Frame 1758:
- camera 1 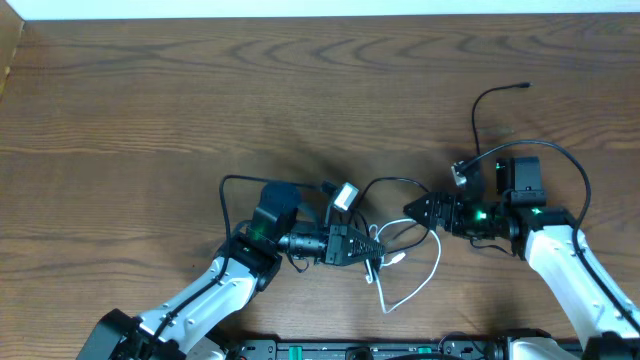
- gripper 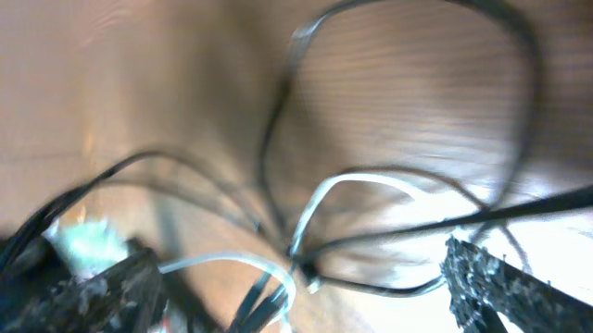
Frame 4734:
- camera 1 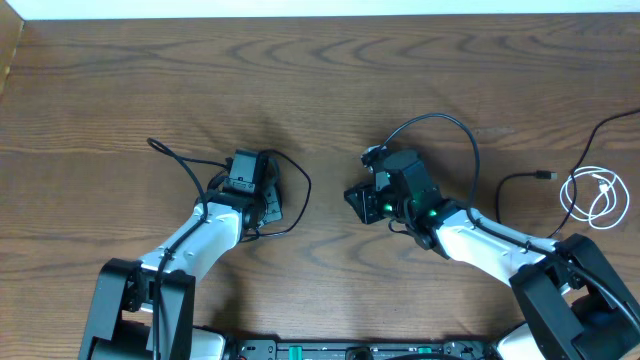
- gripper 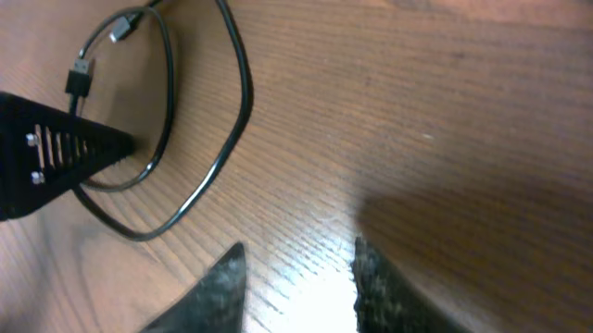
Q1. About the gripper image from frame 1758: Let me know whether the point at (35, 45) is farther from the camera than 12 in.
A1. yes

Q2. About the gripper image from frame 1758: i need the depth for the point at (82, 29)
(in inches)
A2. 24.0

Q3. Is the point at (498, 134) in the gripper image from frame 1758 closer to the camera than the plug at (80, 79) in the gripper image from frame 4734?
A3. yes

